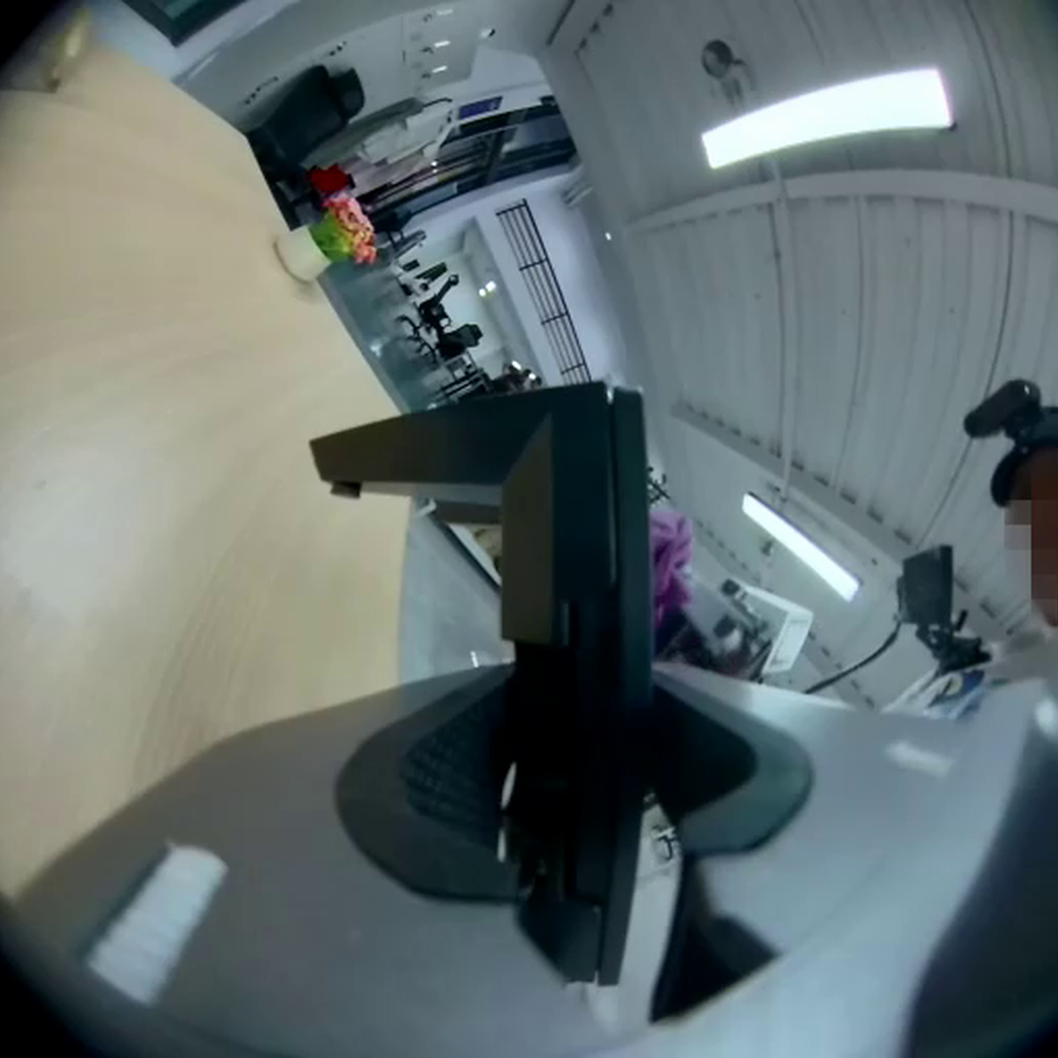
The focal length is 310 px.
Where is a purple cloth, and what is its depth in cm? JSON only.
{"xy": [672, 530], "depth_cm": 21.6}
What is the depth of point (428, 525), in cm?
263.0
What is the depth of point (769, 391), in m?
1.97
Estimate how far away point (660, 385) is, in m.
3.04
